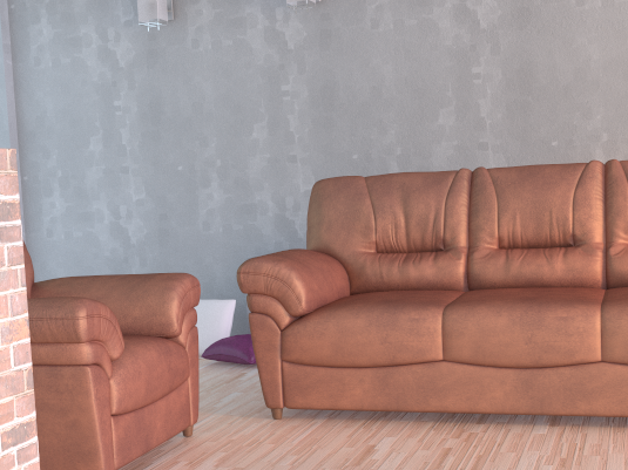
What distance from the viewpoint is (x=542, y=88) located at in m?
5.44

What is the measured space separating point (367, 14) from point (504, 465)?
304 centimetres

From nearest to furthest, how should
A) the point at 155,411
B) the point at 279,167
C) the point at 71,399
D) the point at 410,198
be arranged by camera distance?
the point at 71,399
the point at 155,411
the point at 410,198
the point at 279,167

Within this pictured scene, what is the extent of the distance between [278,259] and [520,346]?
39.3 inches

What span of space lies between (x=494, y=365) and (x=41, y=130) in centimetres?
358

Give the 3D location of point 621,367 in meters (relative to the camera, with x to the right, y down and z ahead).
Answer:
(1.08, 0.47, 3.73)

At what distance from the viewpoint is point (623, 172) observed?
446cm

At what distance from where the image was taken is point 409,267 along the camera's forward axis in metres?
4.52

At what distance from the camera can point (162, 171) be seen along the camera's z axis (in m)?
6.10

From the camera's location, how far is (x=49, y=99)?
20.6ft

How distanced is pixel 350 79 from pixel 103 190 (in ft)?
5.39

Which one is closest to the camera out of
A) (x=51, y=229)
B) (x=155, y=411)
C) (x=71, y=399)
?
(x=71, y=399)

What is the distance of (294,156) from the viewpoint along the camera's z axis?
5853 millimetres

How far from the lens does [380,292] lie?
14.7 feet

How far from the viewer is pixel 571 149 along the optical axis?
5423 millimetres

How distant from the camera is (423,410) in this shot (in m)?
3.94

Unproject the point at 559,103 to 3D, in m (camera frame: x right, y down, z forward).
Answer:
(1.24, -0.67, 5.42)

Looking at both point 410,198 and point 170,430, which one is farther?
point 410,198

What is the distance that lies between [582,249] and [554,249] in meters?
0.12

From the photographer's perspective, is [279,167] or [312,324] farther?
[279,167]

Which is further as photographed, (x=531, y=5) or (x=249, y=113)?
(x=249, y=113)

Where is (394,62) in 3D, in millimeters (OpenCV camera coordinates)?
(429, -921, 5655)

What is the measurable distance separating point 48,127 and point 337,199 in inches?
92.9
